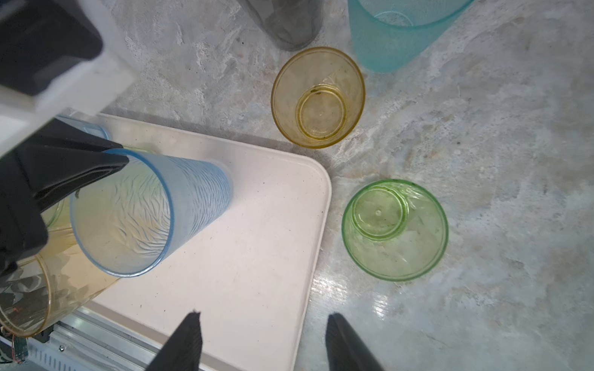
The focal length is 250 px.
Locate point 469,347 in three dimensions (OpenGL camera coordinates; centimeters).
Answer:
(17.1, -15.2, -28.0)

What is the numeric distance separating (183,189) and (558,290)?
0.344m

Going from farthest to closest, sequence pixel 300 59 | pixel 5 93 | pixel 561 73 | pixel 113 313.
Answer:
pixel 113 313 > pixel 561 73 > pixel 300 59 > pixel 5 93

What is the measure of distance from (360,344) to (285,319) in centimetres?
25.2

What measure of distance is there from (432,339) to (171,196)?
29.3 cm

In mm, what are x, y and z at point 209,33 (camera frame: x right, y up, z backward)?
(-108, 173, -298)

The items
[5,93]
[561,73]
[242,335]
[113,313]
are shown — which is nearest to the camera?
[5,93]

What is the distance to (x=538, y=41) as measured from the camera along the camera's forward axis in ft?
0.828

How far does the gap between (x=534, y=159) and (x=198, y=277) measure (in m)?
0.374

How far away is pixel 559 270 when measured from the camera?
0.263m

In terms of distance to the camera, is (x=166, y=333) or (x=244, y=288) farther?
(x=166, y=333)

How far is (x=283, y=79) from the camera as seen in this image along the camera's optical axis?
22.1 cm

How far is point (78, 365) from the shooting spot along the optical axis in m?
0.368

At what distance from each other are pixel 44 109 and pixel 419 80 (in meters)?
0.291

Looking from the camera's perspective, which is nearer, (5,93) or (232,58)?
(5,93)

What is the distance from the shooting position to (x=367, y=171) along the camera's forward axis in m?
0.283

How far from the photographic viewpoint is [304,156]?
0.925ft

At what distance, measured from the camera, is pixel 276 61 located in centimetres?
29.0

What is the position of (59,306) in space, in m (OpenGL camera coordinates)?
(-0.208, -0.098, -0.199)

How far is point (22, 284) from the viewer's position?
0.216 m

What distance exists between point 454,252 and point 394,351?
0.392ft

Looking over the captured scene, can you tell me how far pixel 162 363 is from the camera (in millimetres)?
66

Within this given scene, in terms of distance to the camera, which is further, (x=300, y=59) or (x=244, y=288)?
(x=244, y=288)
